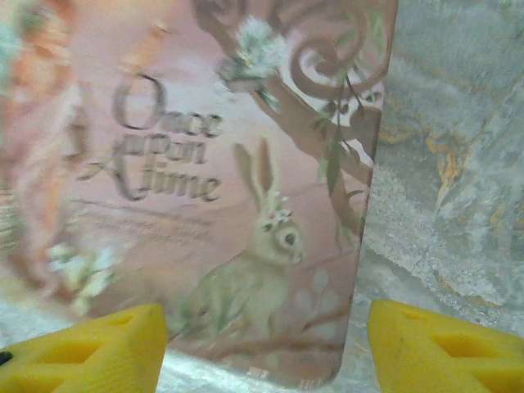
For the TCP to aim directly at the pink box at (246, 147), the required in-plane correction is 1cm left and 3cm up.
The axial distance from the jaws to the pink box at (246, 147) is 6cm.
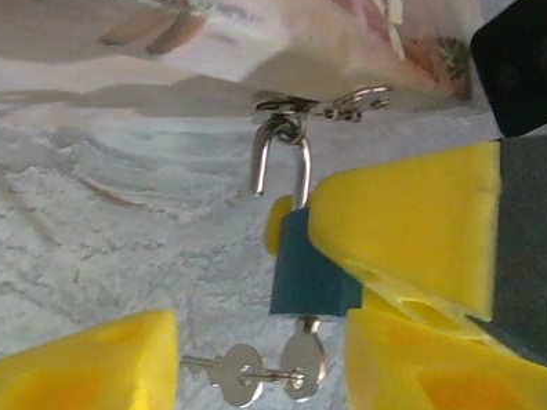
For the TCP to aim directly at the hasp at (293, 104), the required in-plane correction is 1cm right and 2cm up.
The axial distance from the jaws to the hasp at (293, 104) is 5cm.
